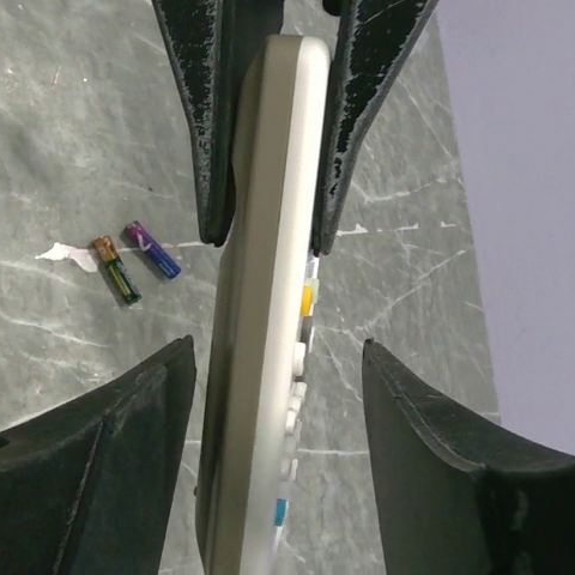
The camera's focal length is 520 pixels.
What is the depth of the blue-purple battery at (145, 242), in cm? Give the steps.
True size ≈ 4.3 cm
Opposite edges: (129, 225), (177, 275)
Size in the image = sqrt((177 - 129)^2 + (275 - 225)^2) = 69 px
Distance = focal length * true size / size in the image = 520 * 4.3 / 69 = 32.4 cm
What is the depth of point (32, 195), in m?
0.279
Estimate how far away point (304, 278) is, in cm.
11.6
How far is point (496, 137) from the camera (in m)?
0.704
